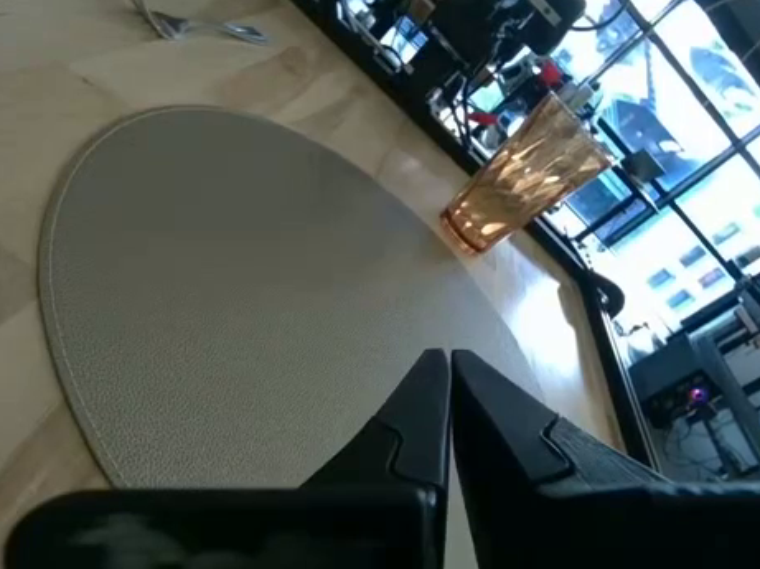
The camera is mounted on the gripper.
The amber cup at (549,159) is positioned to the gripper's right.
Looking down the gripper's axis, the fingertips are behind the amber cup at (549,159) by 39.1 cm.
